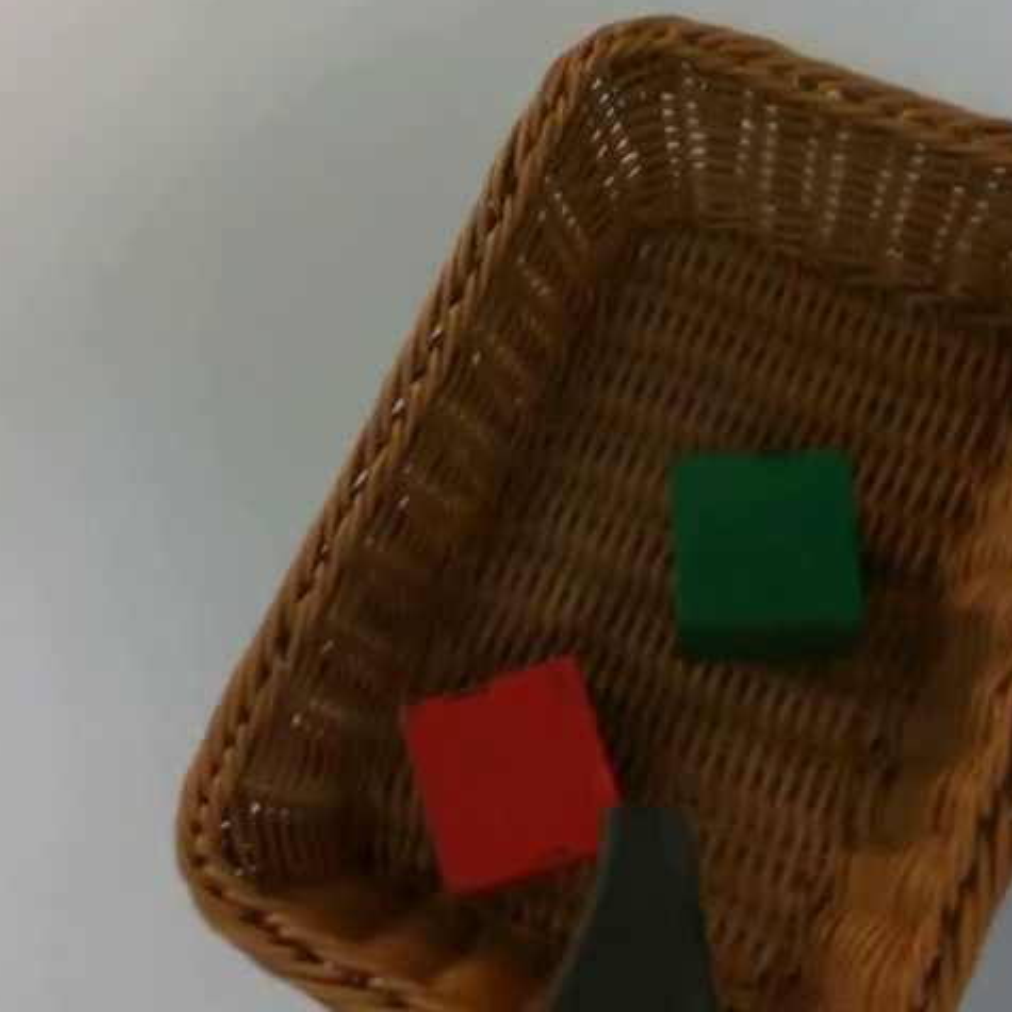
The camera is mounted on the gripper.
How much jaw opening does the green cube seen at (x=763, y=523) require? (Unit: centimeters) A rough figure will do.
Approximately 5 centimetres
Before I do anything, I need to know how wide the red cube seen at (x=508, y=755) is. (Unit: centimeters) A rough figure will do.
Approximately 5 centimetres
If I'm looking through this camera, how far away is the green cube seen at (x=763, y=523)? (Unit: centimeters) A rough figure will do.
Approximately 34 centimetres
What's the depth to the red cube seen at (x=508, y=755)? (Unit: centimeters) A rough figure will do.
Approximately 33 centimetres
